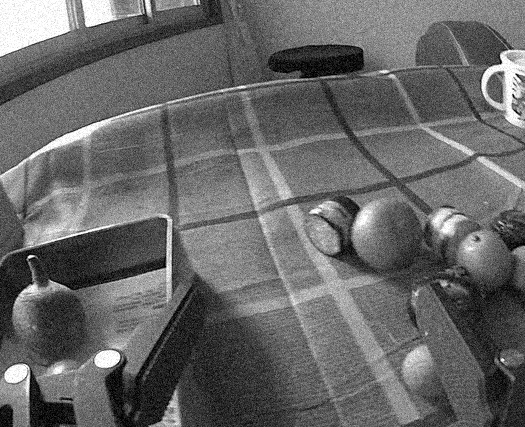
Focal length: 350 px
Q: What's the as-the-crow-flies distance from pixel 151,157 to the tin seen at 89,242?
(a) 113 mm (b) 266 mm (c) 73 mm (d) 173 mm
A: d
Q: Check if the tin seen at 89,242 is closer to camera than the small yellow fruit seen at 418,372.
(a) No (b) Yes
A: a
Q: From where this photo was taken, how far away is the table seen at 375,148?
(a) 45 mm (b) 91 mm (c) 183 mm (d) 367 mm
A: d
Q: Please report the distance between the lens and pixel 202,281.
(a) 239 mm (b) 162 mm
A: a
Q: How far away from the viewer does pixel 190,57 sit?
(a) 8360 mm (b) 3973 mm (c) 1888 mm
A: c
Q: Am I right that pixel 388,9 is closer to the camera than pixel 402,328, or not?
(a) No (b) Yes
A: a
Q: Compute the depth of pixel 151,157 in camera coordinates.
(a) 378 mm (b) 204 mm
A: a
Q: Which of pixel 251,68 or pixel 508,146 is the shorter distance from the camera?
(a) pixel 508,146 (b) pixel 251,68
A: a
